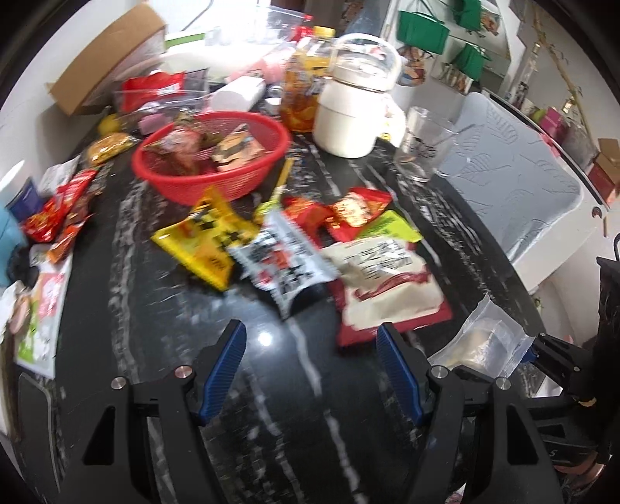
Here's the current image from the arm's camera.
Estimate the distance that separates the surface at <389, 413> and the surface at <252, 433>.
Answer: Best guess: 0.103 m.
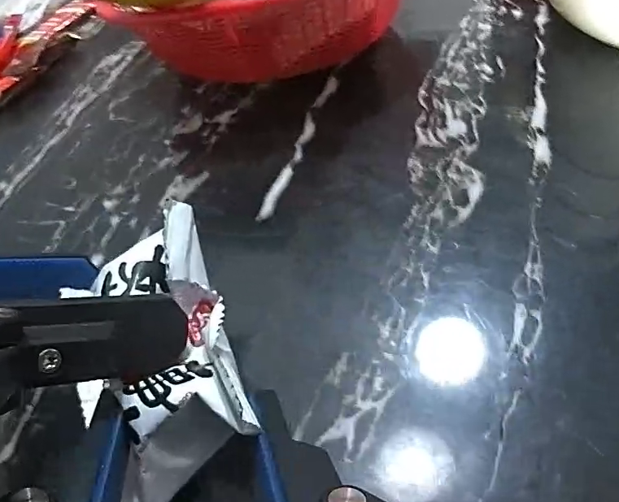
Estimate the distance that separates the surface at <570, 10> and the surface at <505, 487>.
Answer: Best guess: 0.239 m.
